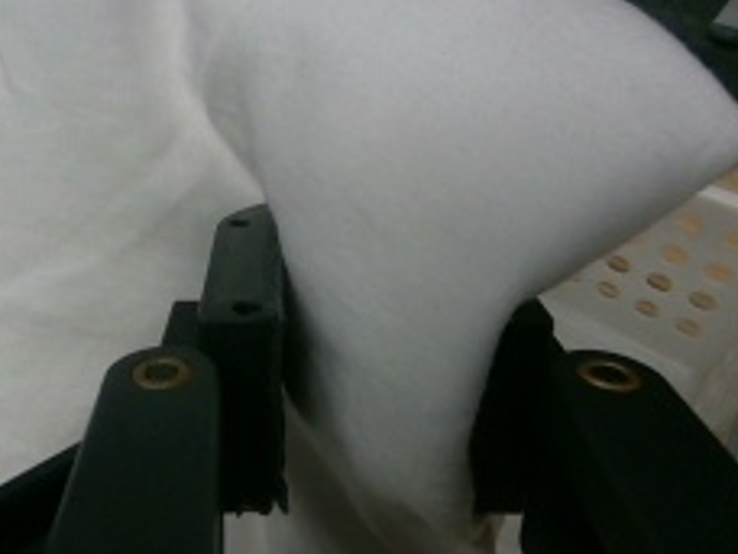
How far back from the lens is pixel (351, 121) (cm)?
7.3cm
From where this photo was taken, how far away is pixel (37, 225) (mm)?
102mm
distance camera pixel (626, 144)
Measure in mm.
67mm
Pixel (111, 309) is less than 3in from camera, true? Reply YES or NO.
NO
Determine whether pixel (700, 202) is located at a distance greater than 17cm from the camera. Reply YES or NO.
YES
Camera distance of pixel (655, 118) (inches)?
2.6in
